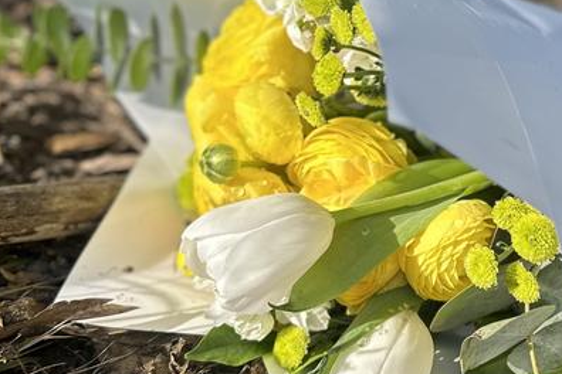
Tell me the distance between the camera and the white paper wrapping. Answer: I'd say 0.543 metres.
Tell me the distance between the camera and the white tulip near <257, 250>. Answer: I'd say 0.537 metres.
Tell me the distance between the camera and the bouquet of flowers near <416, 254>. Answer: I'd say 0.568 metres.
